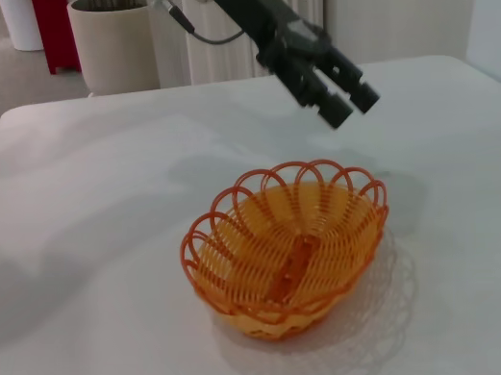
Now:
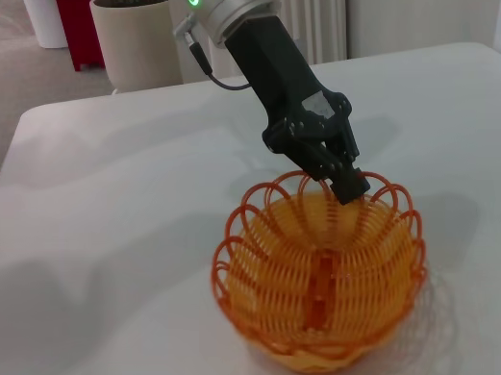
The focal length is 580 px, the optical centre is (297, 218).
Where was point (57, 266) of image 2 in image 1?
[38, 261]
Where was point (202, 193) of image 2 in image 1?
[182, 193]
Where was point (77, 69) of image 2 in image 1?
[52, 72]
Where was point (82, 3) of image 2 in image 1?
[59, 6]
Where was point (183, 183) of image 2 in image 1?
[163, 183]
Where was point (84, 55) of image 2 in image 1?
[59, 58]
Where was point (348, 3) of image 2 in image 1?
[326, 14]
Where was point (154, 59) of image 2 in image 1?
[131, 63]
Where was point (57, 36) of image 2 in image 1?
[32, 38]
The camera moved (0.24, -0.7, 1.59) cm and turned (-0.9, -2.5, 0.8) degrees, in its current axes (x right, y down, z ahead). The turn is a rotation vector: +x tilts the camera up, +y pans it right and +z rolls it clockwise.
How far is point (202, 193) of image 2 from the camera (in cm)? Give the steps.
Match in image 1: (182, 193)
Lens distortion: small
Without the rotation = (182, 193) rotated by (0.9, 2.5, -0.8) degrees = (208, 186)
Disparity in y = 186 - 193 = -7 px, too small to triangulate
Depth by eye ≈ 50.5 cm
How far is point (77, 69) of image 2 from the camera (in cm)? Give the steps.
Match in image 1: (52, 72)
Lens distortion: small
Without the rotation = (52, 72) rotated by (0.9, 2.5, -0.8) degrees = (78, 68)
Disparity in x = 78 - 77 = 1 px, too small to triangulate
Depth by eye ≈ 277.6 cm
